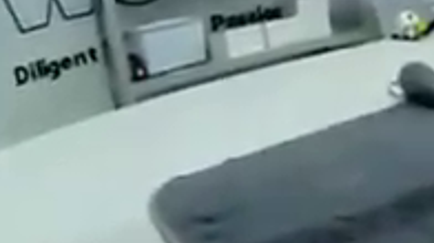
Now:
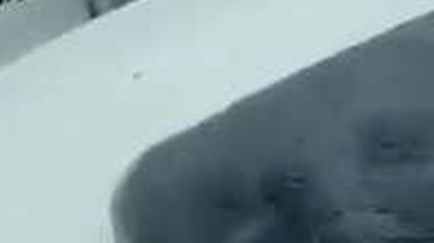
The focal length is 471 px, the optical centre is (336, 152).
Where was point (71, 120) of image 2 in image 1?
[113, 167]
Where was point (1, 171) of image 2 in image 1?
[61, 190]
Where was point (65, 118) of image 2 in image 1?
[107, 166]
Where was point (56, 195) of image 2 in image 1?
[104, 200]
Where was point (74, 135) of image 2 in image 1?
[115, 175]
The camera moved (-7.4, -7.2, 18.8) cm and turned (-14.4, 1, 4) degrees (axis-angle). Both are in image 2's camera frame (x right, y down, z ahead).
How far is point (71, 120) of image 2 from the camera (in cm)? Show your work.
Match in image 1: (113, 167)
Lens distortion: too large to triangulate
Depth ≈ 35.9 cm
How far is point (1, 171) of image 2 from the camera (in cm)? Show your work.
Match in image 1: (61, 190)
Lens distortion: too large to triangulate
Depth ≈ 31.3 cm
